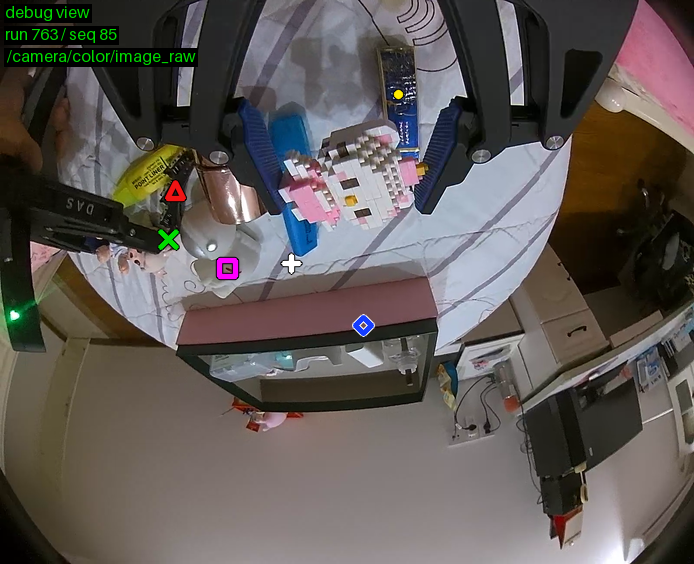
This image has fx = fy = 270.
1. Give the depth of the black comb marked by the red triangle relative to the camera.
145mm
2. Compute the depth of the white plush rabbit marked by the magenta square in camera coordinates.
174mm
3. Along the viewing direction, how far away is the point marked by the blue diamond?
226mm
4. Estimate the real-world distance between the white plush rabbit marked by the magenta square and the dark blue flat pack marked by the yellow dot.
156mm
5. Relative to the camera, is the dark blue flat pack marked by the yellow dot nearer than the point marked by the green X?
yes
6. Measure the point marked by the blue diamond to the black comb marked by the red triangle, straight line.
183mm
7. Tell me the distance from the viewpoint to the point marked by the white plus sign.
227mm
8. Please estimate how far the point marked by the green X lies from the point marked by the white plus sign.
110mm
